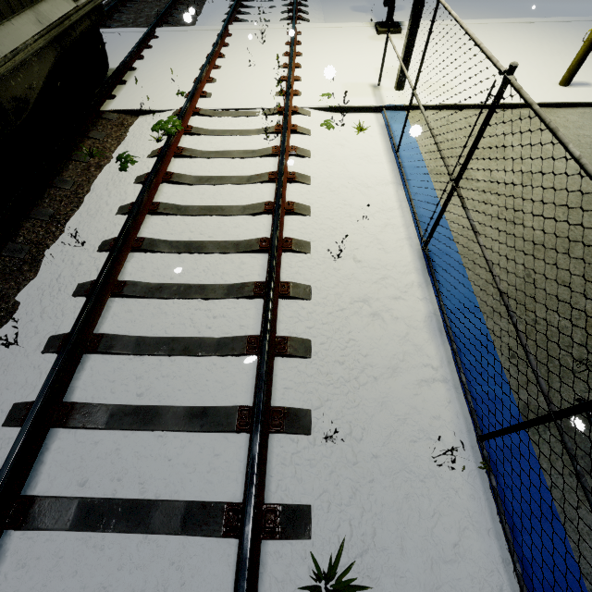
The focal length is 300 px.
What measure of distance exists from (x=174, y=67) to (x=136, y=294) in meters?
7.16

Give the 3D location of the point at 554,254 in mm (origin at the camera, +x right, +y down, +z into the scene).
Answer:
(3559, -567, 4074)

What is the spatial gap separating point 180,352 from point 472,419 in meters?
3.10

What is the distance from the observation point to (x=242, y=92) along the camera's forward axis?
675cm

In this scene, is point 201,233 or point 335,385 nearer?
point 335,385

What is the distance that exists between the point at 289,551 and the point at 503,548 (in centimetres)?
175

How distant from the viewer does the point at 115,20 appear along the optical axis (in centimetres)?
1020

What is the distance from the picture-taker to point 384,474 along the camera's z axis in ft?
8.92

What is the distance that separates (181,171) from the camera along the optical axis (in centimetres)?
519

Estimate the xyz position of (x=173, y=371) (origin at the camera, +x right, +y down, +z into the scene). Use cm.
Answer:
(-132, 81, 320)

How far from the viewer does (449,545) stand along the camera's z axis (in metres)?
2.42

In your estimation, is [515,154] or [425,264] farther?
[515,154]

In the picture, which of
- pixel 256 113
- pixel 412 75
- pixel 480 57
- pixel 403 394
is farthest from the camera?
pixel 480 57

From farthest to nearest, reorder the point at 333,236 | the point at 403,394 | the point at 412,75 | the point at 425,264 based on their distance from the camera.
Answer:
1. the point at 412,75
2. the point at 333,236
3. the point at 425,264
4. the point at 403,394

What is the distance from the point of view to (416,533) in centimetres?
247

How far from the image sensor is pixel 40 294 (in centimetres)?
392

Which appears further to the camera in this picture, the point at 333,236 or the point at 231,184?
the point at 231,184

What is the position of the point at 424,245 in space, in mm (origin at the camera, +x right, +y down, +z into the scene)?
(1785, -703, 4125)

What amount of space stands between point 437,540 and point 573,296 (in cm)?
331

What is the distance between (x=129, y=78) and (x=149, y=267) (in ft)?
21.1

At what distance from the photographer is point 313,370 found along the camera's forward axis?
320 centimetres

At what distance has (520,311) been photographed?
360cm

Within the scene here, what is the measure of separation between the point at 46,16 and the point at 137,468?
24.2ft
